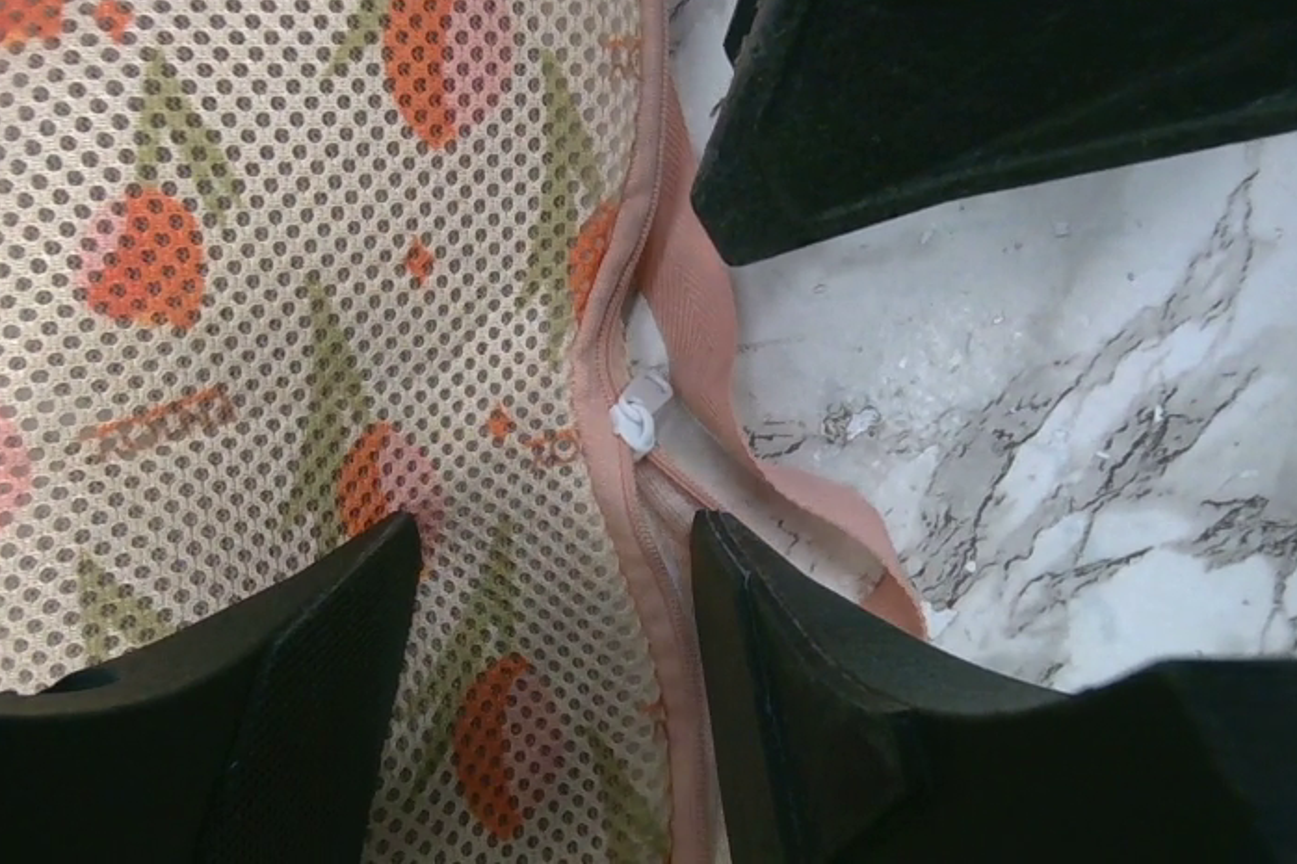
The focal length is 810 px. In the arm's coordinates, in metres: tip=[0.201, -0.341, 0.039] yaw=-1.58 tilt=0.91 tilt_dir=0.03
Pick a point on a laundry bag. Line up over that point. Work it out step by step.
Laundry bag: at (225, 307)
Where the gripper would land: (553, 528)
Gap right in the image ≈ -0.048 m
Gap up in the image ≈ 0.037 m
Image right, in the arm's axes = (cos(yaw), sin(yaw)) = (cos(-1.58), sin(-1.58)) = (-0.009, -1.000)
Image up, in the arm's axes = (-sin(yaw), cos(yaw)) = (1.000, -0.009)
Move = gap right · image right + gap up · image up = -0.048 · (-0.009, -1.000) + 0.037 · (1.000, -0.009) = (0.037, 0.048) m
New position = tip + move = (0.201, -0.341) + (0.037, 0.048) = (0.238, -0.293) m
Length of the move = √(0.037² + 0.048²) = 0.061 m
Lined up before the move (within 0.02 m)? 0.061 ≥ 0.02, so no
